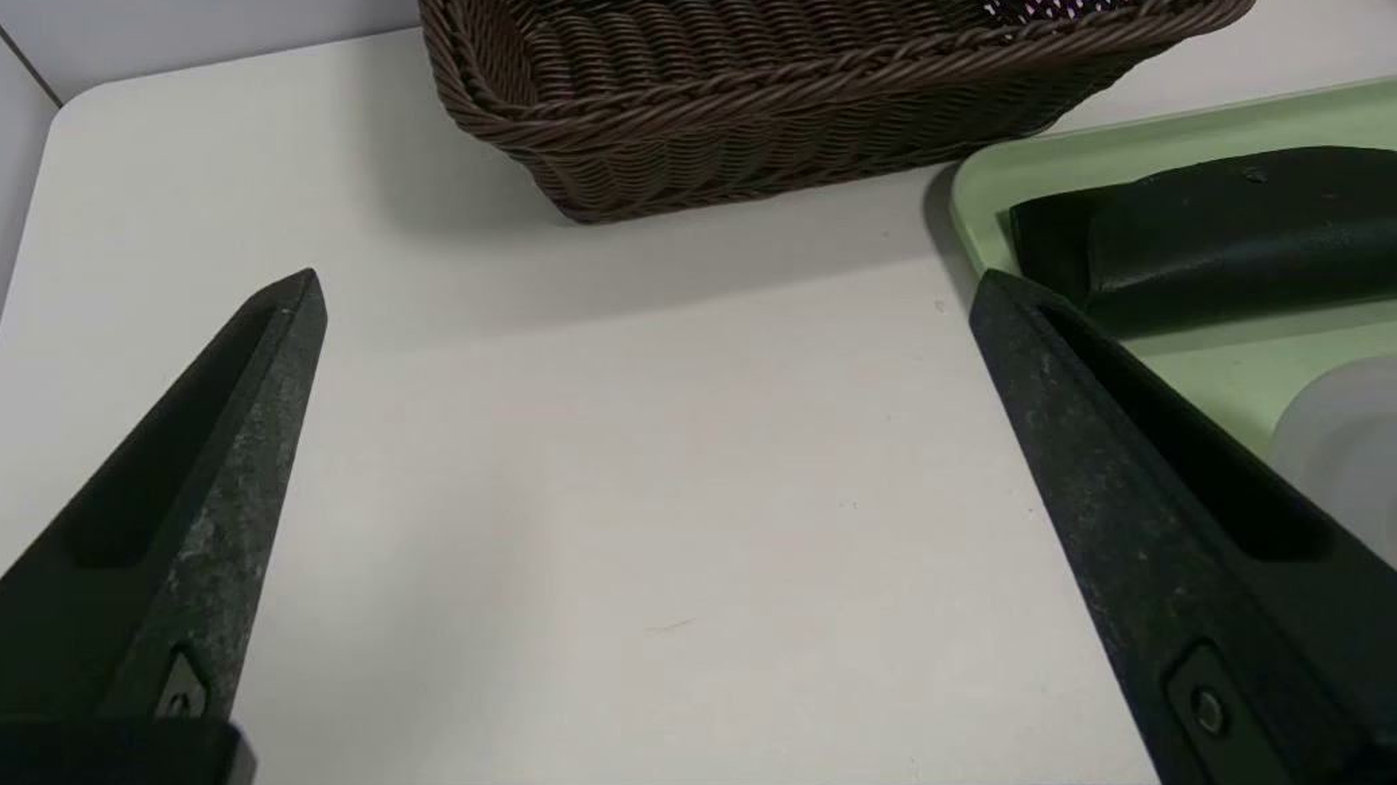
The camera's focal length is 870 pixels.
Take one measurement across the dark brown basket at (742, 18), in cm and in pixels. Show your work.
Physical size ≈ 27.3 cm
Opposite edges: (425, 31), (1207, 31)
Size in pixels = 1207 - 425 = 782 px
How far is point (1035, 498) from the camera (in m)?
0.309
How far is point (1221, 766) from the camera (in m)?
0.074
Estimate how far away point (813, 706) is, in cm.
28.2
